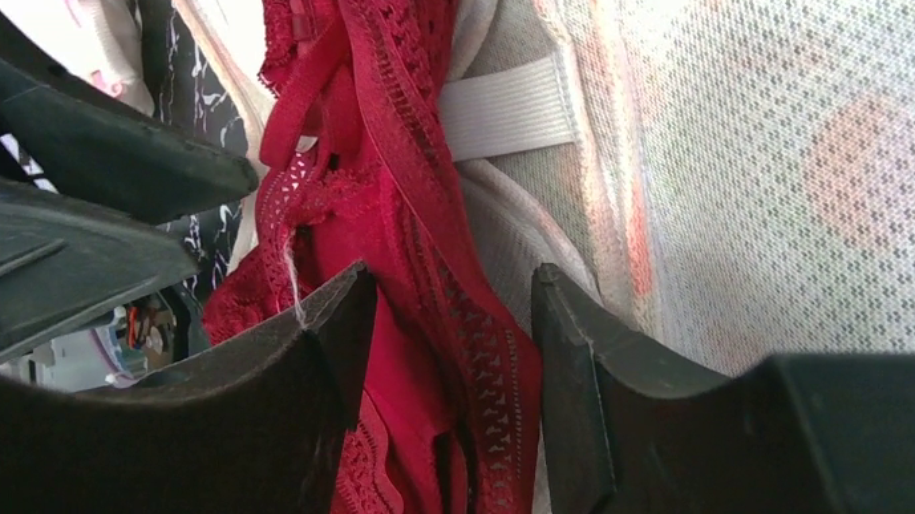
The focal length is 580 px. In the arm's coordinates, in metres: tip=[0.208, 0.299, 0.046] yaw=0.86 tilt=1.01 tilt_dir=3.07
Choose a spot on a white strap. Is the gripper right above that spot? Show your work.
White strap: at (505, 108)
Spot straight below the gripper: (450, 274)
Gap right in the image: about -0.002 m
Gap up in the image: about 0.043 m
Image right, in the arm's axes = (cos(yaw), sin(yaw)) = (cos(0.86), sin(0.86)) = (0.652, 0.758)
Image up, in the arm's axes = (-sin(yaw), cos(yaw)) = (-0.758, 0.652)
Move = gap right * image right + gap up * image up = -0.002 * (0.652, 0.758) + 0.043 * (-0.758, 0.652) = (-0.034, 0.027) m
Target = tip + move = (0.208, 0.299) + (-0.034, 0.027) = (0.174, 0.326) m
Distance to move = sqrt((-0.034)^2 + 0.027^2) = 0.043 m
Lined up (within 0.02 m)? 0.043 >= 0.02, so no
